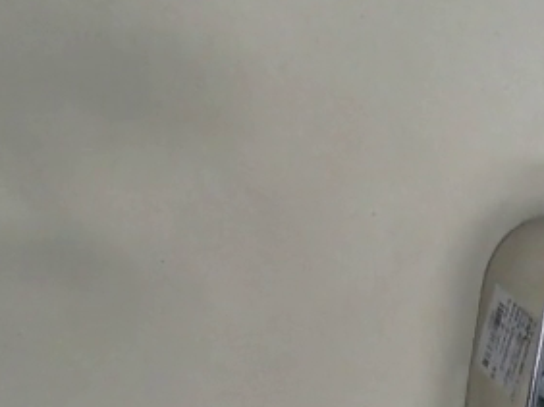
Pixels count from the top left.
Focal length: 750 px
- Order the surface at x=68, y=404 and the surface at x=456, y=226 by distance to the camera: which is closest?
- The surface at x=68, y=404
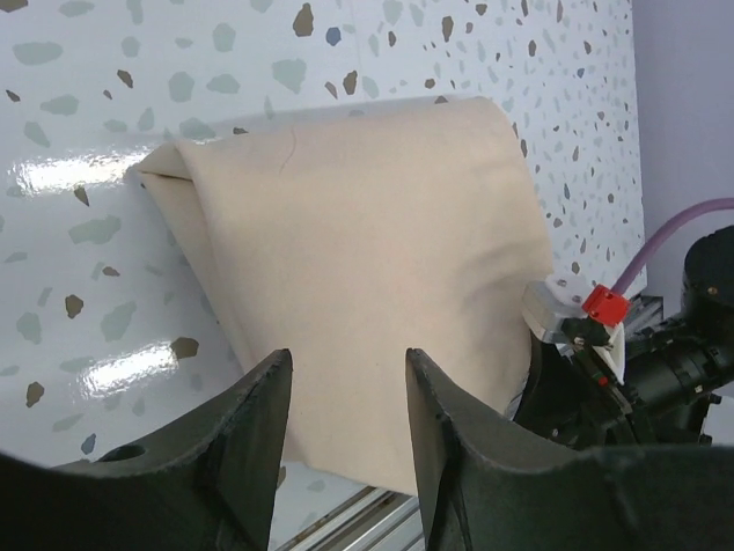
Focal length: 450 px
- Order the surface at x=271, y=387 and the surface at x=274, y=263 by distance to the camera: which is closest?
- The surface at x=271, y=387
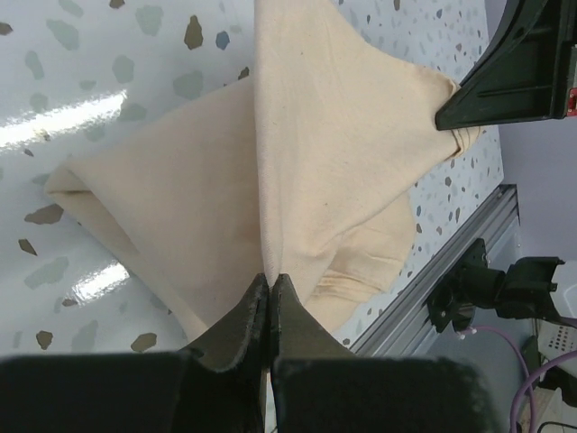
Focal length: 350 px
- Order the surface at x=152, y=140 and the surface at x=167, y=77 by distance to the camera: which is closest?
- The surface at x=152, y=140
